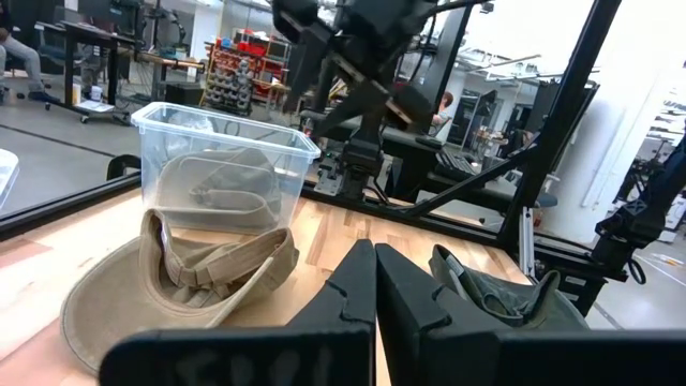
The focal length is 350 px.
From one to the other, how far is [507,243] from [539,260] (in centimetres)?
10.8

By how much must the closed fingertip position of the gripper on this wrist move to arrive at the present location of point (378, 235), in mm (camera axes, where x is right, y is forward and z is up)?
(50, 533, -52)

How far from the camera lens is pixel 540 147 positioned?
0.713 meters

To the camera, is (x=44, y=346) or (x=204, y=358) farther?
(x=44, y=346)

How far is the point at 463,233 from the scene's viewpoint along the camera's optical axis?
0.761 metres

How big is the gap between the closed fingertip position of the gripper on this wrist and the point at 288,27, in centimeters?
29.2

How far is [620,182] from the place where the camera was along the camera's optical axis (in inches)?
143.36

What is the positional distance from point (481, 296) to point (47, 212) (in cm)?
57.7

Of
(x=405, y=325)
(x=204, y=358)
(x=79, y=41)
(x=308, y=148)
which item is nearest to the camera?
(x=204, y=358)

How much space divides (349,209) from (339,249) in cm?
17.7

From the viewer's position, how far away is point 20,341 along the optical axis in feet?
0.864

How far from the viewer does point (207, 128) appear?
0.572 m

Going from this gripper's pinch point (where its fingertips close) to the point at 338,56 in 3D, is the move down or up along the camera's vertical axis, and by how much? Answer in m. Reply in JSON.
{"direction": "up", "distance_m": 0.152}

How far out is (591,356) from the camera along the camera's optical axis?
0.037 meters

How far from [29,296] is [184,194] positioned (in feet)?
0.657

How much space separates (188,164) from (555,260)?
2.645 feet

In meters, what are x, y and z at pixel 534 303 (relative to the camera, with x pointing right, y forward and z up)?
(0.268, 0.491, -0.153)

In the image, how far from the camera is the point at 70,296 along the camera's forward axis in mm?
281

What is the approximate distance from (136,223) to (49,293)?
0.163 m

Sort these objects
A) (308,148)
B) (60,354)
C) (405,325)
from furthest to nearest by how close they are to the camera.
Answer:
(308,148), (60,354), (405,325)

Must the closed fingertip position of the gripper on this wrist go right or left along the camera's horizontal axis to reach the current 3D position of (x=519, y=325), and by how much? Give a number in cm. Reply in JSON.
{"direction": "right", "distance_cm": 22.6}

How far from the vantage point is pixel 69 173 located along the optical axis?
2.328 m

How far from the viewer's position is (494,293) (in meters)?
0.497

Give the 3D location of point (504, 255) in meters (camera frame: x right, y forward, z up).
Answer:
(0.335, 0.732, -0.125)

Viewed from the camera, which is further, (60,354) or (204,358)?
(60,354)

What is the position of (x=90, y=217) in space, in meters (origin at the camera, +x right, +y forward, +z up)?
(-0.343, 0.461, -0.027)

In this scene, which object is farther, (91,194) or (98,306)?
(91,194)
